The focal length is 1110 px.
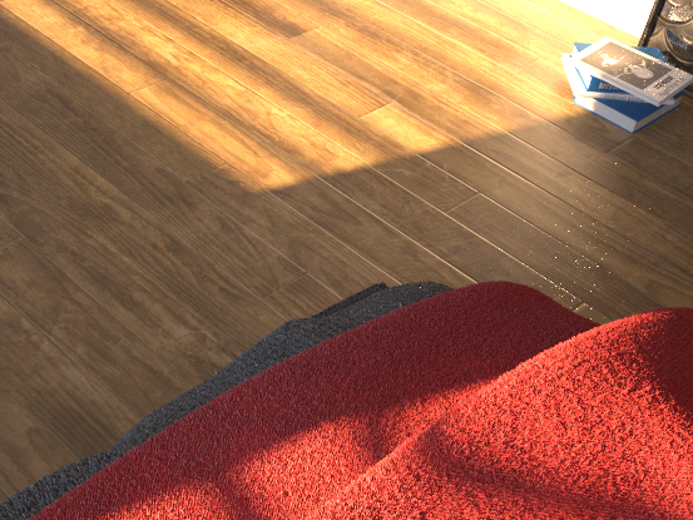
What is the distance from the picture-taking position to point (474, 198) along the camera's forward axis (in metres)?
2.21

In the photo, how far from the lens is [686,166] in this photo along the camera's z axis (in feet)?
7.94

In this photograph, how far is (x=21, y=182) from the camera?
2.05m

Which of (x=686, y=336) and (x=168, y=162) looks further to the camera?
(x=168, y=162)

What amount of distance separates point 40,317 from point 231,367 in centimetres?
63

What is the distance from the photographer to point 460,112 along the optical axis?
246cm

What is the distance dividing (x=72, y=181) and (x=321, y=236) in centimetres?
48

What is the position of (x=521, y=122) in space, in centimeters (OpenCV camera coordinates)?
(38, -30, 247)

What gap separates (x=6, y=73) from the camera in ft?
7.65

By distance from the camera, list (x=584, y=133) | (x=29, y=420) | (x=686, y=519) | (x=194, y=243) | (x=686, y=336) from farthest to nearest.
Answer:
(x=584, y=133) > (x=194, y=243) > (x=29, y=420) > (x=686, y=336) > (x=686, y=519)

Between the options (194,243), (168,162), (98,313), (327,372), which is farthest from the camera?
(168,162)

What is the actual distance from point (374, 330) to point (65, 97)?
1384mm

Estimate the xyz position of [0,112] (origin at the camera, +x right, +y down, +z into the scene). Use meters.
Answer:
(-0.70, -0.30, 2.22)

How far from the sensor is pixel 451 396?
3.41ft

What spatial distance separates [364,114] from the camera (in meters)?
2.40

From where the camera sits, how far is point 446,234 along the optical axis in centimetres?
211

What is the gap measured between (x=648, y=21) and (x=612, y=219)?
668 millimetres

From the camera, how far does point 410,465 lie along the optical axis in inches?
32.2

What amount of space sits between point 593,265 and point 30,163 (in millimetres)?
1080

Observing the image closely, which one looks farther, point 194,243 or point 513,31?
point 513,31

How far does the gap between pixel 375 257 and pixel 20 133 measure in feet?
2.47

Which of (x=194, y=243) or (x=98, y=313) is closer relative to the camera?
(x=98, y=313)

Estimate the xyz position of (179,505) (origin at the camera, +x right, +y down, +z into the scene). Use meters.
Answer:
(-0.14, 0.20, 0.90)
